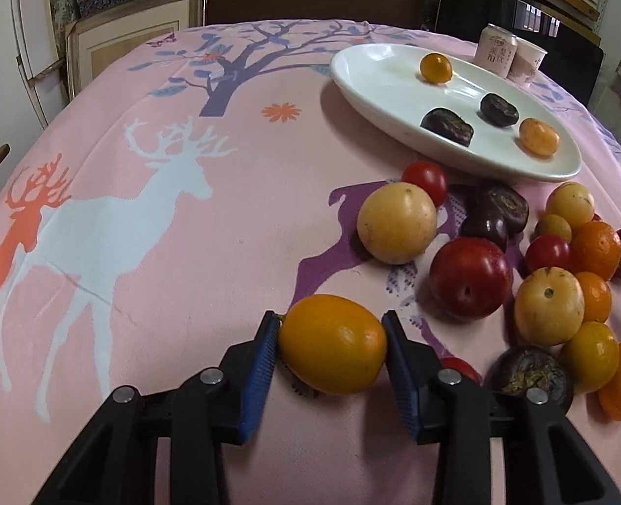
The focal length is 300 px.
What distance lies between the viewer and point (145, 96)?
25.6 centimetres

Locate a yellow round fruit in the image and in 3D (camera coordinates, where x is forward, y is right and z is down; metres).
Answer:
(396,223), at (0.132, 0.039, -0.013)

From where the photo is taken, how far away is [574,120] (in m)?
0.308

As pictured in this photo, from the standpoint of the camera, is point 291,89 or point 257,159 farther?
point 291,89

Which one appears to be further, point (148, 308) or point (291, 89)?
point (291, 89)

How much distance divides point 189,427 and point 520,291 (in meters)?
0.151

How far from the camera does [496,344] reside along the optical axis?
12.6cm

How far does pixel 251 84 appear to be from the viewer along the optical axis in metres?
0.270

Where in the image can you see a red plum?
[470,277]

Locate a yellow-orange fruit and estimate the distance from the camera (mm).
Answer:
(333, 344), 96 mm

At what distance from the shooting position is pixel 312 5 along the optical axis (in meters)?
0.833

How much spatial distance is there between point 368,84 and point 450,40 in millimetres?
441

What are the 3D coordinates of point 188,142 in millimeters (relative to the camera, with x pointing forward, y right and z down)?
(207, -94, -83)

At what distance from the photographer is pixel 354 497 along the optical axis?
8.7cm

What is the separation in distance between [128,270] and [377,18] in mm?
1210

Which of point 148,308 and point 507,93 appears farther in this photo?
point 507,93

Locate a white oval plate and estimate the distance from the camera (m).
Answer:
(383,70), 0.282 m

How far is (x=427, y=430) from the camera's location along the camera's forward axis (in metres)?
0.060

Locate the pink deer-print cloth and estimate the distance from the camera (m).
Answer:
(138,241), 0.149 m

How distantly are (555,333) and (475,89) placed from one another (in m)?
0.318

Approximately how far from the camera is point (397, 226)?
0.431ft

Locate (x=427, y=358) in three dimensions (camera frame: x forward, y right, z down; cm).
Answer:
(8.5, 3.6, 3.3)
